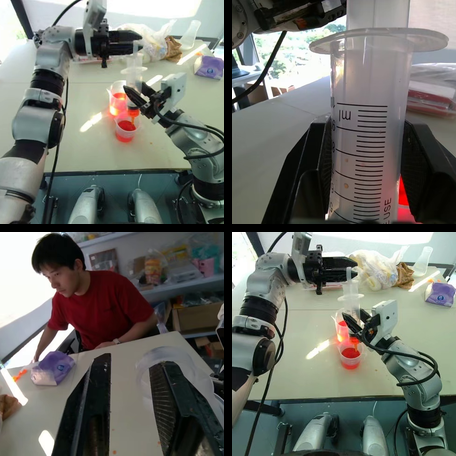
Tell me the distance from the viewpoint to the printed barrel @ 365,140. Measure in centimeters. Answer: around 7.8 centimetres
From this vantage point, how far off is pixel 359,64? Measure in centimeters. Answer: around 7.4 centimetres
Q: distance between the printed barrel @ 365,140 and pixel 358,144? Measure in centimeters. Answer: around 0.4 centimetres
